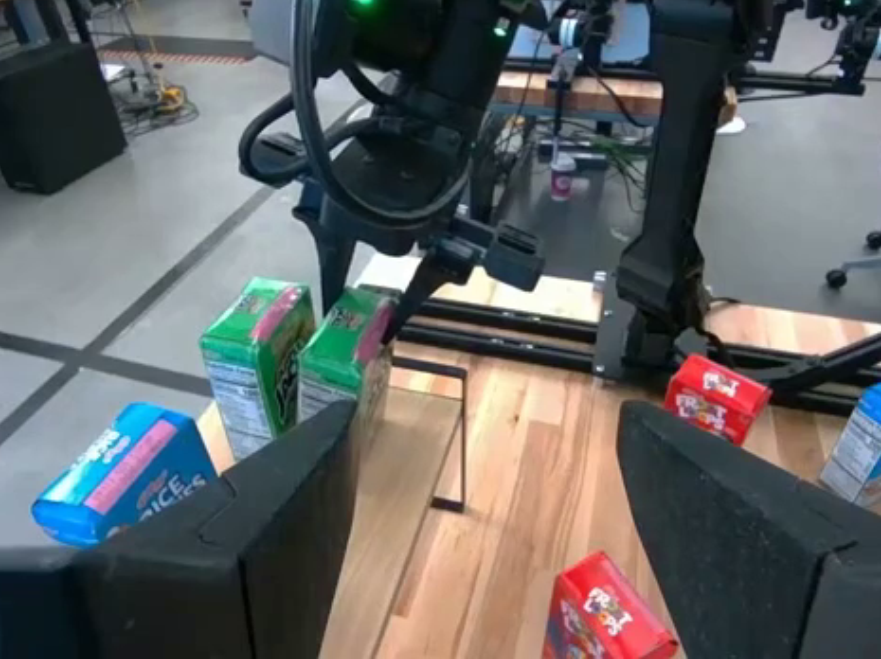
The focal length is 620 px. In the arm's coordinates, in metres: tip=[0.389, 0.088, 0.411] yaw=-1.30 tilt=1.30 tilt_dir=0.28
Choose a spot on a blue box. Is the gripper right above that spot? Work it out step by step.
Blue box: pixel (144, 466)
Going straight down, the gripper lands: below the picture
Error right in the picture ~ -0.160 m
Error up in the picture ~ 0.122 m
Picture right, in the arm's axes = (cos(yaw), sin(yaw)) = (cos(-1.30), sin(-1.30)) = (0.267, -0.964)
Picture up, in the arm's axes = (-sin(yaw), cos(yaw)) = (0.964, 0.267)
Move = error right * picture right + error up * picture up = -0.160 * (0.267, -0.964) + 0.122 * (0.964, 0.267) = (0.075, 0.187) m
Goal = tip + move = (0.389, 0.088) + (0.075, 0.187) = (0.464, 0.275) m
Distance to move = sqrt(0.075**2 + 0.187**2) = 0.201 m
Lined up (within 0.02 m)? 0.201 >= 0.02, so no
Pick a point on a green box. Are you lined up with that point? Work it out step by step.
Green box: pixel (254, 339)
Going straight down, the gripper lands: below the picture
Error right in the picture ~ -0.128 m
Error up in the picture ~ 0.215 m
Picture right, in the arm's axes = (cos(yaw), sin(yaw)) = (cos(-1.30), sin(-1.30)) = (0.267, -0.964)
Picture up, in the arm's axes = (-sin(yaw), cos(yaw)) = (0.964, 0.267)
Move = error right * picture right + error up * picture up = -0.128 * (0.267, -0.964) + 0.215 * (0.964, 0.267) = (0.173, 0.181) m
Goal = tip + move = (0.389, 0.088) + (0.173, 0.181) = (0.562, 0.269) m
Distance to move = sqrt(0.173**2 + 0.181**2) = 0.250 m
Lined up (within 0.02 m)? 0.250 >= 0.02, so no
